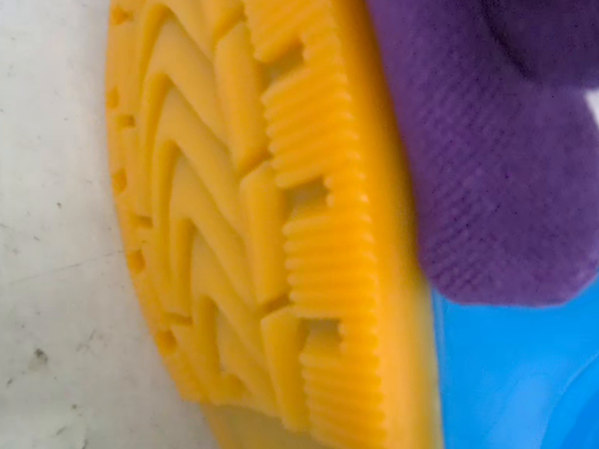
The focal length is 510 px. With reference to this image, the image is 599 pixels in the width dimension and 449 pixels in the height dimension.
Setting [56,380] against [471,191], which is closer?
[471,191]

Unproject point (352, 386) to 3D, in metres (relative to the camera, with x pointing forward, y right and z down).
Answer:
(0.062, 0.007, 0.018)

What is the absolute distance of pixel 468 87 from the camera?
56 millimetres

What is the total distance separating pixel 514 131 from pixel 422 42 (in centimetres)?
1.4

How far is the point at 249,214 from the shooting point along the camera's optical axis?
7.2cm

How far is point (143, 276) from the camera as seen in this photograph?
12.1cm

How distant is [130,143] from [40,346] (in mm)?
44

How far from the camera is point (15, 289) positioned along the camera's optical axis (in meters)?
0.115

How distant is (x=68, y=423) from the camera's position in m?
0.115

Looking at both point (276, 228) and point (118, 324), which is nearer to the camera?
point (276, 228)

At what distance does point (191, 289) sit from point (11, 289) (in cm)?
4.2

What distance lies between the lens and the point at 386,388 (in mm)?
60

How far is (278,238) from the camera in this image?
69 millimetres

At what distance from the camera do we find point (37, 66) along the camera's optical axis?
0.123 meters

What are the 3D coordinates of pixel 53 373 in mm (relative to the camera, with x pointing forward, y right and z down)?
(115, -52, 30)

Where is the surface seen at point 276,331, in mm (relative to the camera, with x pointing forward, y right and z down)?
(72, -3, 14)

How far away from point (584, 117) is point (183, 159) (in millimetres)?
65

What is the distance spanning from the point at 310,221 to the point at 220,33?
0.101ft

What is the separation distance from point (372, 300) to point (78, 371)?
3.30 inches

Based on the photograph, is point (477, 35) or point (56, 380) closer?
point (477, 35)

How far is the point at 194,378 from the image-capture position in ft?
0.382
